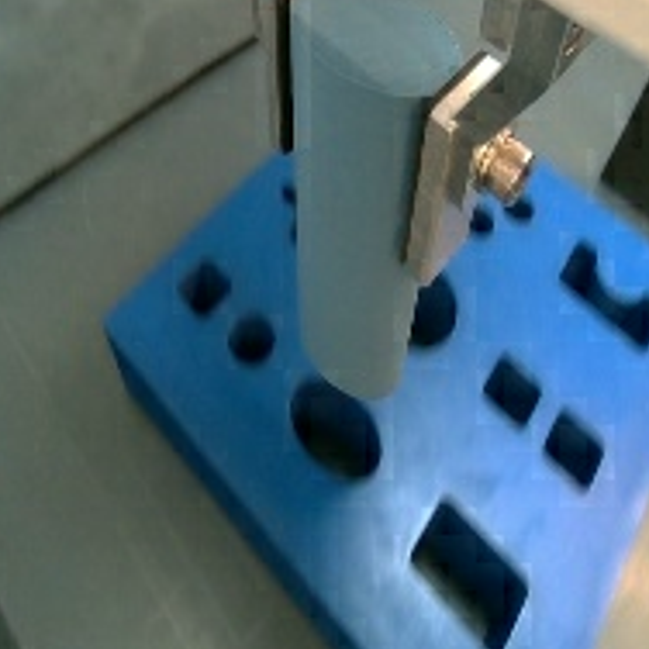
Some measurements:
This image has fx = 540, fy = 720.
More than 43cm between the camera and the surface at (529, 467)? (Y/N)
N
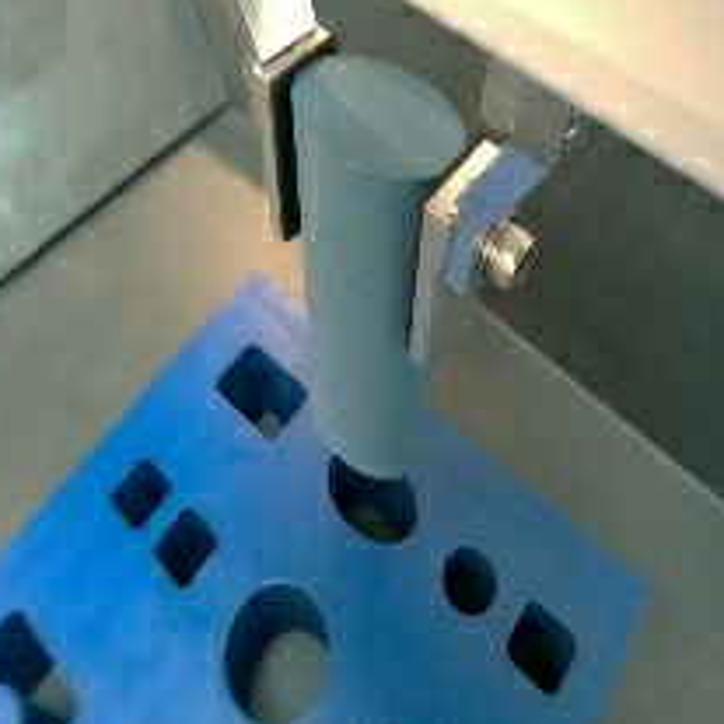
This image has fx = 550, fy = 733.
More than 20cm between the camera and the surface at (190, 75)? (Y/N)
Y
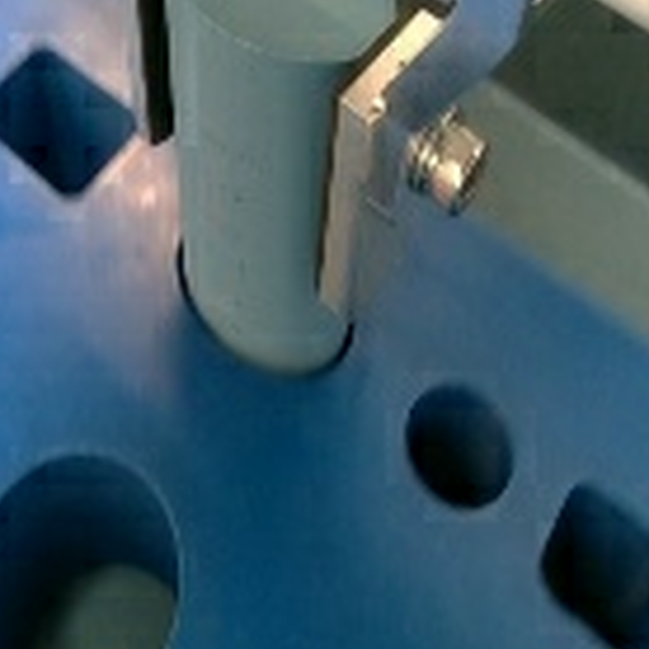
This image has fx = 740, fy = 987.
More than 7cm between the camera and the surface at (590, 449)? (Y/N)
Y
